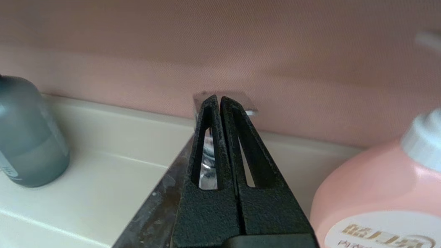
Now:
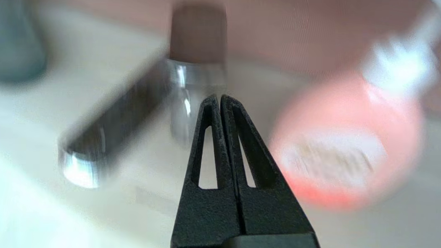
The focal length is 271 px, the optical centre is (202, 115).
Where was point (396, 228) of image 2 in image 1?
out of view
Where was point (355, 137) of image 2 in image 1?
[412, 215]
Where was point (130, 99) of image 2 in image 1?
[163, 202]
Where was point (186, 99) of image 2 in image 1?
hidden
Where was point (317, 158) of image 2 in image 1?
[371, 238]
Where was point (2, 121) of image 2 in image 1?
[28, 224]
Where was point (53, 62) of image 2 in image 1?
[76, 154]
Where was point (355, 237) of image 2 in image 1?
out of view
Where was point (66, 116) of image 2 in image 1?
[92, 211]
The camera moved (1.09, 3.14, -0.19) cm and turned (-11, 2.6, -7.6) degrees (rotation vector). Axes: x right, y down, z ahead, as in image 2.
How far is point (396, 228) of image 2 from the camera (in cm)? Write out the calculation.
Same point in image 1: out of view, so can't triangulate
Estimated depth ≈ 25.5 cm
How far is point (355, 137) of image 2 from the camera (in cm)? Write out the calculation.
Same point in image 1: (412, 215)
Lens distortion: small
Without the rotation = (412, 215) rotated by (11, -2.6, 7.6) degrees = (372, 180)
Disparity in y = 180 - 137 = 43 px
Pixels from centre = 180 - 115 = 65 px
Depth = (focal length · move down - pixels from centre · move ahead) / disparity = (271 · 3.14 - 65 · (-0.19)) / 43 = (850.94 - (-12.35)) / 43 = 863.29 / 43 = 20.1 cm
